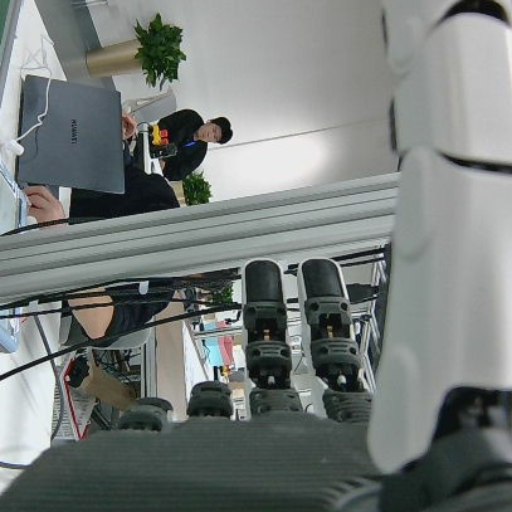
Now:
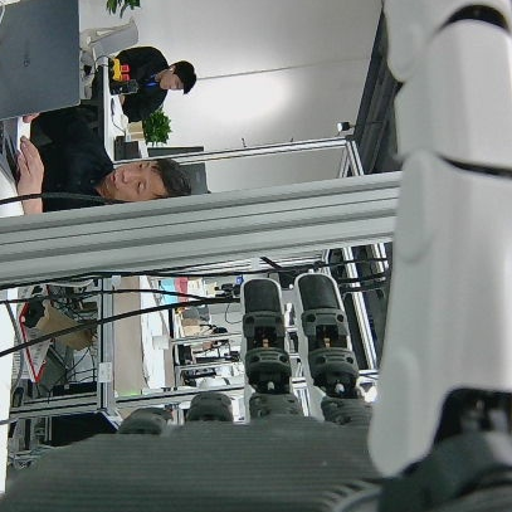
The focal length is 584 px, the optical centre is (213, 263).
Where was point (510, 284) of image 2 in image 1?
on the gripper
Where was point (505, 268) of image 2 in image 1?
on the gripper
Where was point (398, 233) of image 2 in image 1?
on the gripper
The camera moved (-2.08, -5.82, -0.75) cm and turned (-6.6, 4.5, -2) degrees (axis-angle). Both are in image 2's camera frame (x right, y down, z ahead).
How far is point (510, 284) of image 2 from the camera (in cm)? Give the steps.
In image 1: it moves with the camera, so can't triangulate
Depth by eye ≈ 7.6 cm
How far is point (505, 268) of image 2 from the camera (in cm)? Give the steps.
In image 1: it moves with the camera, so can't triangulate
Depth by eye ≈ 7.6 cm
